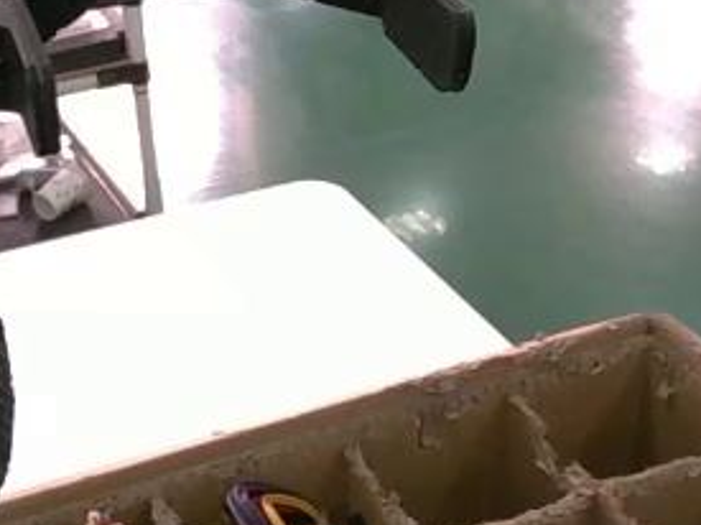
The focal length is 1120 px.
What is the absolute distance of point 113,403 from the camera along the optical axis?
1.001m

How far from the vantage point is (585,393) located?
608 mm

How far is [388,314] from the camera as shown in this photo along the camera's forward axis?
1113 mm

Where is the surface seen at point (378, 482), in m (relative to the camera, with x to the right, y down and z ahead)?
(0.013, 0.106, 0.533)

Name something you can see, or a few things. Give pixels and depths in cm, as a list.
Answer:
- white table [169,322]: 110.9 cm

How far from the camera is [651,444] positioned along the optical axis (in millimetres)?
621

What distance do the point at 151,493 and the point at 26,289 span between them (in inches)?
27.66

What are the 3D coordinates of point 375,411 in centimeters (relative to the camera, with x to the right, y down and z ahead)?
(1.2, 7.5, 56.0)

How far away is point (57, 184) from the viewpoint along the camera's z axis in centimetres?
189.2

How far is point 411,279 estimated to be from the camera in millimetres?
1167

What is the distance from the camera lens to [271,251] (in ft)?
3.995

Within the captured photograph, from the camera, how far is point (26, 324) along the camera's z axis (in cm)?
110.6
